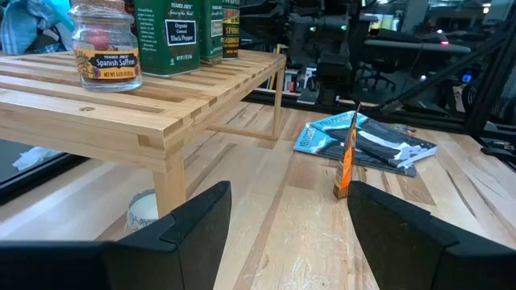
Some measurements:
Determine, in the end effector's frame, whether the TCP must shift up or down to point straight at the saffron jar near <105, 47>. up
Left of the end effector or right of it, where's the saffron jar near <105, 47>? left
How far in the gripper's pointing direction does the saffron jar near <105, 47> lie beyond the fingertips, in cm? 9.0
